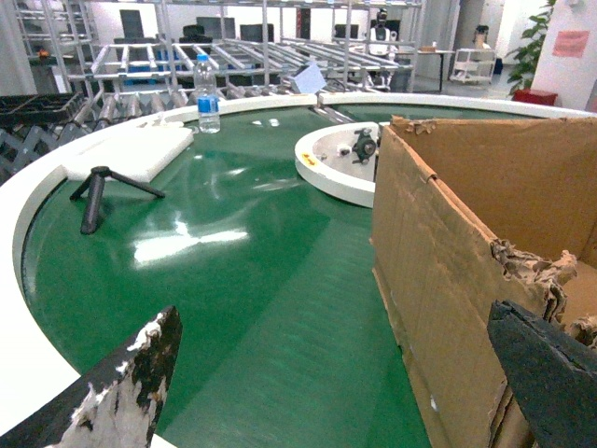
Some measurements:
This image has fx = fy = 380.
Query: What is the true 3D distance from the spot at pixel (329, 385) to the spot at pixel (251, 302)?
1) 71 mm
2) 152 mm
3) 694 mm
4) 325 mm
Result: 2)
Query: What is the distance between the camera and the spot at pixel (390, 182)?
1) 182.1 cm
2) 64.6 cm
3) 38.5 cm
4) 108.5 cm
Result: 3)
